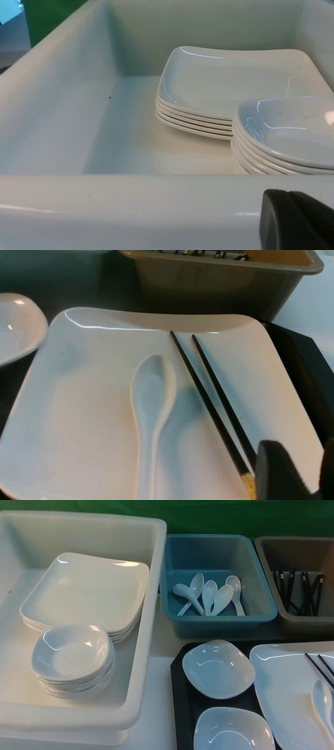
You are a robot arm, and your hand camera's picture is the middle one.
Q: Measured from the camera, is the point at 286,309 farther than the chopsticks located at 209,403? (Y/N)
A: Y
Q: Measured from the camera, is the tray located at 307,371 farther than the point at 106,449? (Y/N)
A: Y
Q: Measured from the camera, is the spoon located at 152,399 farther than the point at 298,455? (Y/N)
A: Y
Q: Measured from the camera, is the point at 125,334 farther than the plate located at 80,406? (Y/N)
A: Y
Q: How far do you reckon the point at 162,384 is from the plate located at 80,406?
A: 7.6 centimeters or so.
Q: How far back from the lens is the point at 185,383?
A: Roughly 30.5 centimeters from the viewpoint.
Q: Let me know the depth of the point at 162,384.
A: 30.2 centimeters from the camera.
